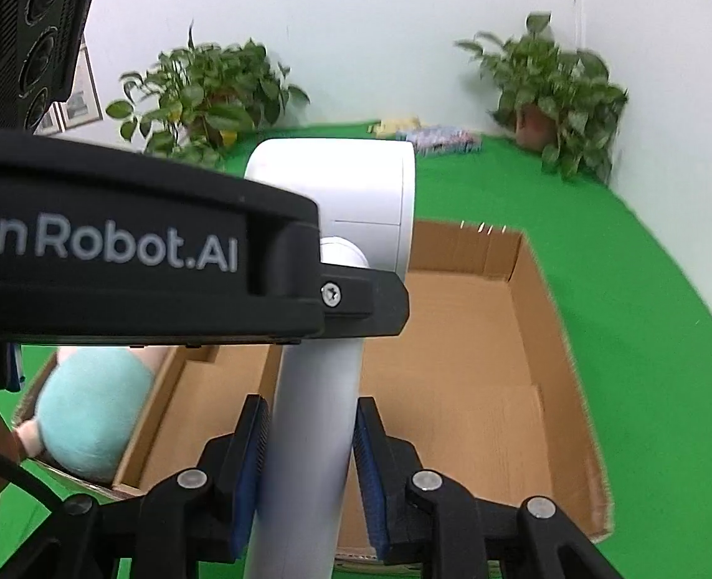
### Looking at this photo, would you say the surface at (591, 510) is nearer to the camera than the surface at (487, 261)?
yes

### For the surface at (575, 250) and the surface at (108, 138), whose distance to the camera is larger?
the surface at (108, 138)

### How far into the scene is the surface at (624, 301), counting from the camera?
434 millimeters

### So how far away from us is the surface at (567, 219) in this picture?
614 millimeters

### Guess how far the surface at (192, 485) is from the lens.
71 millimeters

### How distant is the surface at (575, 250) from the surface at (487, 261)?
213 millimeters

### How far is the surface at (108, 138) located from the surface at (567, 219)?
1502 millimeters

